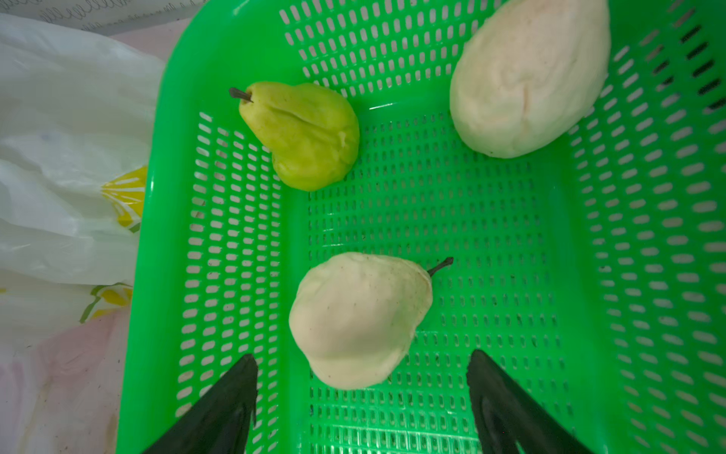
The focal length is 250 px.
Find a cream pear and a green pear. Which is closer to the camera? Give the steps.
Cream pear: at (357, 318), depth ~ 12.1 cm
Green pear: at (303, 133), depth ~ 15.4 cm
Comparison: 12.1 < 15.4
Closer: cream pear
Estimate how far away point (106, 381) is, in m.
0.244
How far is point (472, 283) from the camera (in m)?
0.173
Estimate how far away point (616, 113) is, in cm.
13.0
